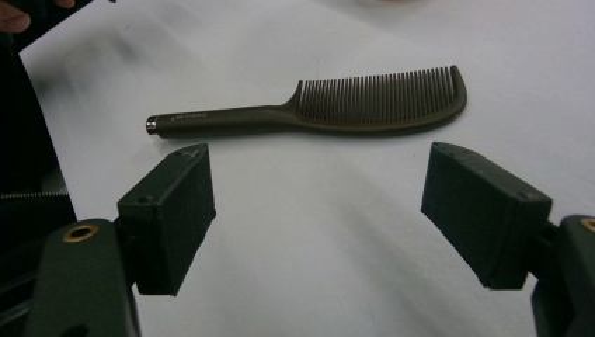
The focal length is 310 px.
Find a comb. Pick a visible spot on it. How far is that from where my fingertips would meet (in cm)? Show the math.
Where the fingertips would meet: pixel (320, 191), depth ~ 11.2 cm
Comb: pixel (330, 108), depth ~ 19.7 cm
Ahead = object depth - fingertip depth = 19.7 - 11.2 = 8.5 cm
Right of the fingertips ~ 1.3 cm
Down from the fingertips ~ -4.7 cm
Straight-line distance = sqrt(ahead**2 + right**2 + down**2) = sqrt(8.5**2 + 1.3**2 + (-4.7)**2) = 9.8 cm
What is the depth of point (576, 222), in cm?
6.7
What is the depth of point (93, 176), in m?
0.25
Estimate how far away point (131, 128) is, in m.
0.26
